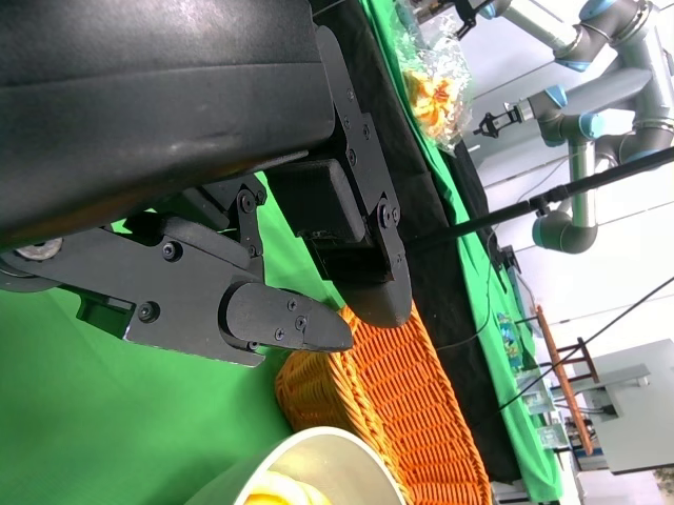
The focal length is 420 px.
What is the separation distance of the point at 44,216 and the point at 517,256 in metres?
2.004

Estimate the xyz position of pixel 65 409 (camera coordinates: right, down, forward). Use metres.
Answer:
(-0.137, 0.078, 0.200)

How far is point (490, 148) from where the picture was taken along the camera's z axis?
4.930 ft

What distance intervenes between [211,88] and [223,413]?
10.65 inches

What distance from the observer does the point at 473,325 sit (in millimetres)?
861

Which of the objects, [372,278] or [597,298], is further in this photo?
[597,298]

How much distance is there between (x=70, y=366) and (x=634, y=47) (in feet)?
5.521

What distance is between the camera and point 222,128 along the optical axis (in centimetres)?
6.5

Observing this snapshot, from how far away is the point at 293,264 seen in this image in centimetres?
42.9

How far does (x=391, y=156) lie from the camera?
0.815m

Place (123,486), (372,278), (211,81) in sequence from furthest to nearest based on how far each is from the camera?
(123,486) → (372,278) → (211,81)

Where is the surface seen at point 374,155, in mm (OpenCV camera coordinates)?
(9, -31, 134)

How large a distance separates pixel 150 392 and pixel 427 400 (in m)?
0.309

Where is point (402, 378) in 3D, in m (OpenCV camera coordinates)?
(0.064, 0.139, 0.457)

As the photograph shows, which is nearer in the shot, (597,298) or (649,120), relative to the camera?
(649,120)

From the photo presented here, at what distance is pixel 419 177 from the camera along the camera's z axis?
2.666 feet

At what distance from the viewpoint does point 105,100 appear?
5.0cm

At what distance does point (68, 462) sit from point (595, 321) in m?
2.123

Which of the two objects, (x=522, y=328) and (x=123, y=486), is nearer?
(x=123, y=486)

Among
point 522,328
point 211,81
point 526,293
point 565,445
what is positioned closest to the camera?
point 211,81

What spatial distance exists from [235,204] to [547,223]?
1479mm

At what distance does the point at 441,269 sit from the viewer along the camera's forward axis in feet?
2.793

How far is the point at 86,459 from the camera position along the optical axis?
7.92 inches
